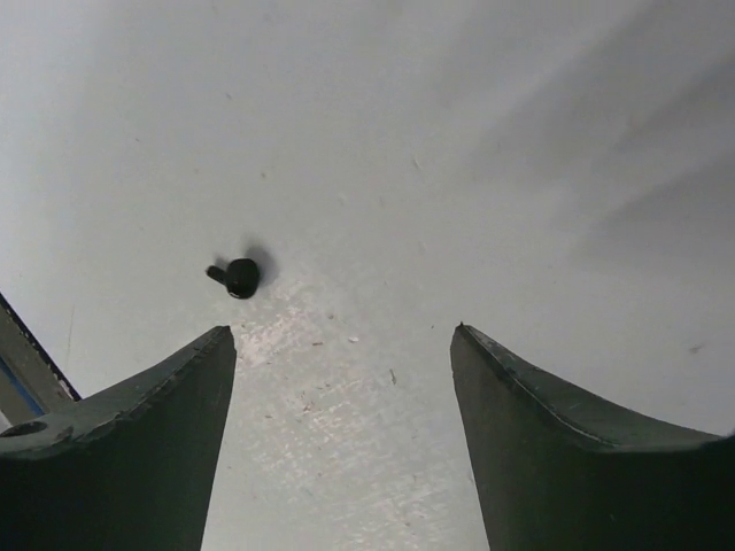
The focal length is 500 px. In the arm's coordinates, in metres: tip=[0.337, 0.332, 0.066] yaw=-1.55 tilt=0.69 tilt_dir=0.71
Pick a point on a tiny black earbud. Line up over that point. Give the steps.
Tiny black earbud: pixel (241, 274)
Spot straight below the gripper: (404, 281)
Offset right in the picture ≈ -0.074 m
Offset up in the picture ≈ -0.008 m
Picture right, in the arm's axes = (cos(yaw), sin(yaw)) = (cos(-1.55), sin(-1.55)) = (0.021, -1.000)
Picture up, in the arm's axes = (-sin(yaw), cos(yaw)) = (1.000, 0.021)
Move = offset right · picture right + offset up · picture up = -0.074 · (0.021, -1.000) + (-0.008) · (1.000, 0.021) = (-0.010, 0.074) m
Goal = tip + move = (0.337, 0.332) + (-0.010, 0.074) = (0.327, 0.406) m
Length of the move = √((-0.010)² + 0.074²) = 0.075 m
Lined up before moving (within 0.02 m)? 0.075 ≥ 0.02, so no
